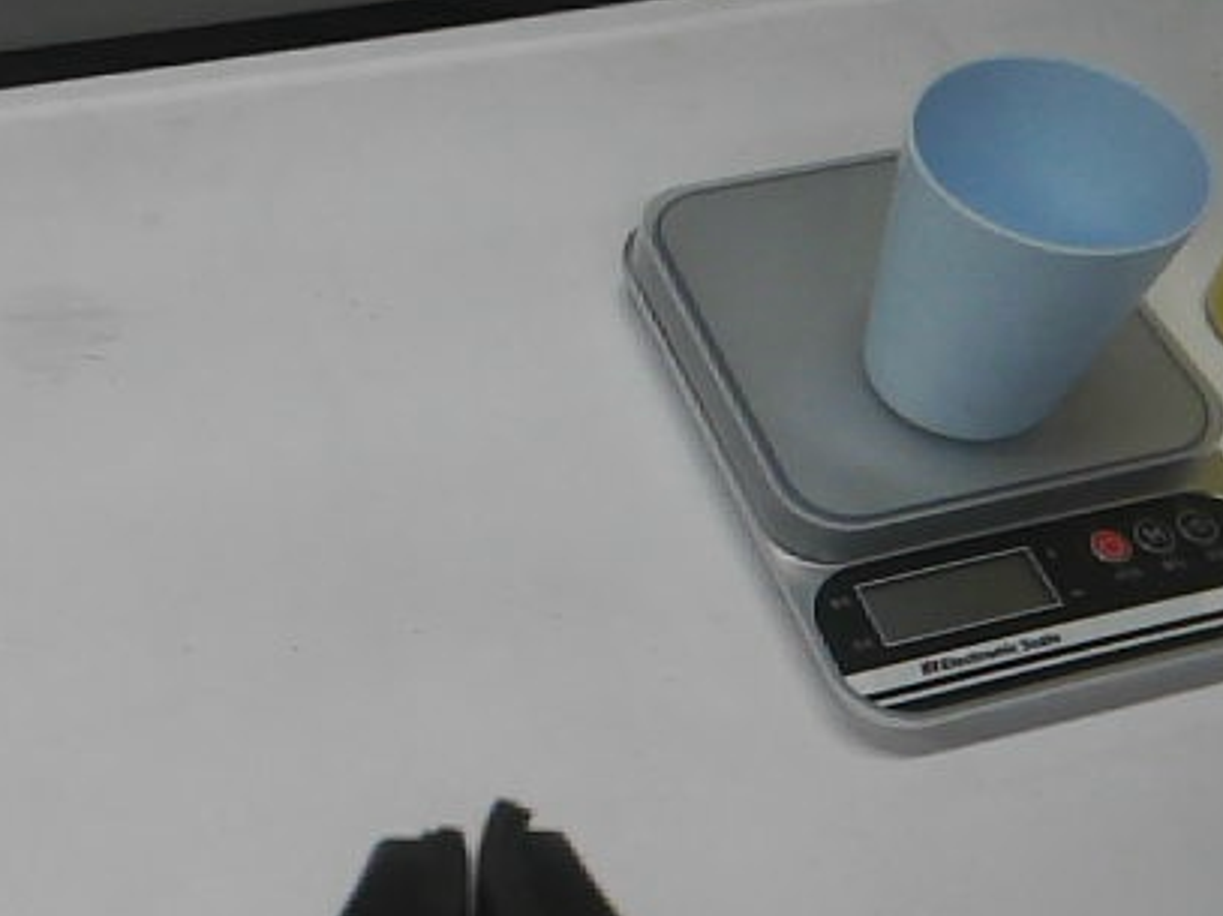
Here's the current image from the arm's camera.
Question: will need to grip the cup near (1050, 184), how wide is it
[A] 1.1in [B] 2.7in [C] 1.7in
Answer: B

Question: Kindly provide the distance between the cup near (1050, 184) and the scale near (1077, 566).
[A] 2.9in [B] 4.2in
Answer: B

Question: If I'm looking through this camera, how far away is the cup near (1050, 184)?
[A] 62.6in [B] 16.1in [C] 25.3in [D] 39.8in
Answer: B

Question: i need the depth for the scale near (1077, 566)
[A] 8.9in [B] 16.6in [C] 4.8in [D] 31.1in
Answer: B

